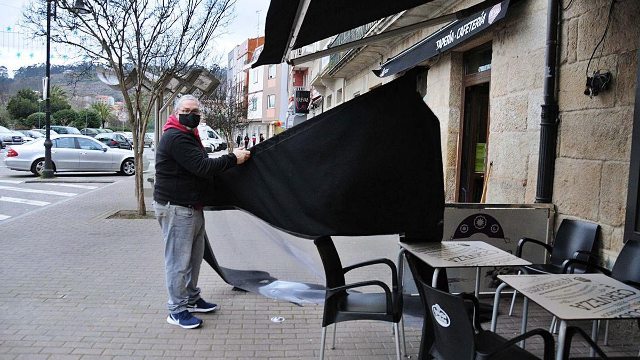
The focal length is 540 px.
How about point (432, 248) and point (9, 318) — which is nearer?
point (432, 248)

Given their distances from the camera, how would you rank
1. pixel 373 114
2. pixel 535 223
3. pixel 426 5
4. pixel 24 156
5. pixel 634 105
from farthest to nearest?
pixel 24 156, pixel 426 5, pixel 535 223, pixel 634 105, pixel 373 114

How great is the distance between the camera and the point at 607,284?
3.39 metres

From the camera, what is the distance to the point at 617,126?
5027mm

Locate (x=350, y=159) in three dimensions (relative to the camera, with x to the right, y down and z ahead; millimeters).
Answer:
(215, -144, 3854)

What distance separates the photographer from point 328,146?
12.9 ft

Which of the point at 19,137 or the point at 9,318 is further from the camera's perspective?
the point at 19,137

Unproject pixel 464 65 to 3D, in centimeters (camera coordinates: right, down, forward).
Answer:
(252, -198, 940)

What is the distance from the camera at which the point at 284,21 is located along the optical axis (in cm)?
406

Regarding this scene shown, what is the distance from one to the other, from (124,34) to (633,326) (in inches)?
396

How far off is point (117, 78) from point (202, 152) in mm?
8646

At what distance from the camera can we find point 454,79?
30.8 ft

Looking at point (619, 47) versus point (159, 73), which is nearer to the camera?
point (619, 47)

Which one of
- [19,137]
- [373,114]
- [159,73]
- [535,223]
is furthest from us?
[19,137]

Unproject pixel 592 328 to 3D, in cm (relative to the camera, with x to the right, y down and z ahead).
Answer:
(241, 131, 478)

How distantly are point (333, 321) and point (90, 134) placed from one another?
51.4m

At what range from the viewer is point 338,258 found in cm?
423

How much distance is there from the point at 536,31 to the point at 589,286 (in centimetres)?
415

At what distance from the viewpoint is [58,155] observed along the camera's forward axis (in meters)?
19.3

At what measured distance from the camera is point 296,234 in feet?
13.7

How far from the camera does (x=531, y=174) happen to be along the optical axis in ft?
21.2

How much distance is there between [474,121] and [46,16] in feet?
33.6

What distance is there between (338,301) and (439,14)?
7271 millimetres
